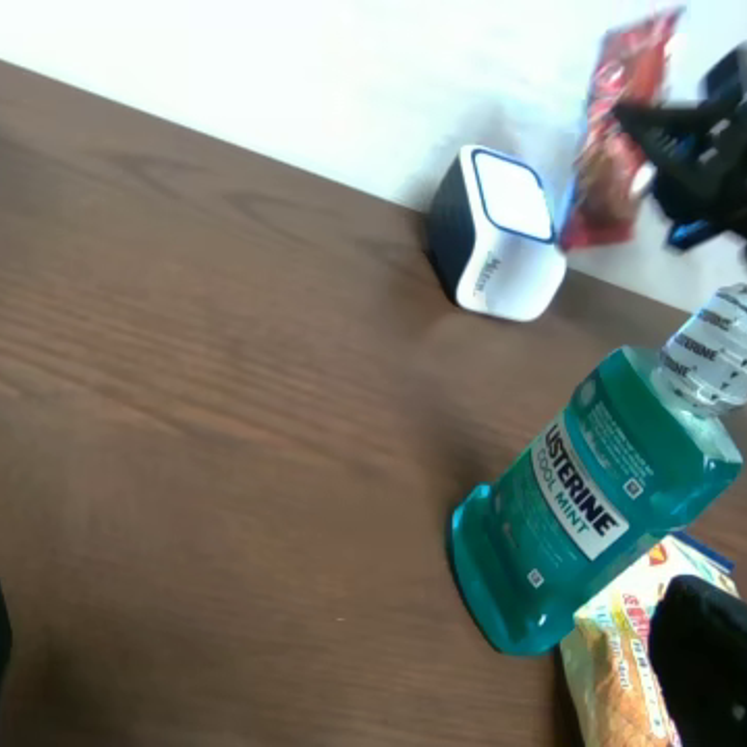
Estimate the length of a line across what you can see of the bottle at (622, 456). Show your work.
Real size: about 6.0 cm
Edge pixels: (569, 403), (688, 522)
Size in pixels = sqrt((688 - 569)^2 + (522 - 403)^2) = 168 px
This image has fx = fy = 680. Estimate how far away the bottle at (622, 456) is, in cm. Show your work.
Distance = focal length * real size / size in pixels = 680 * 6.0 / 168 = 24.3 cm
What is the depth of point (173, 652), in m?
0.242
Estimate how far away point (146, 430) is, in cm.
31.2
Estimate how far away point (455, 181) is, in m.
0.543
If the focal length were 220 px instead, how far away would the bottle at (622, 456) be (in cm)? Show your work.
Distance = focal length * real size / size in pixels = 220 * 6.0 / 168 = 7.9 cm
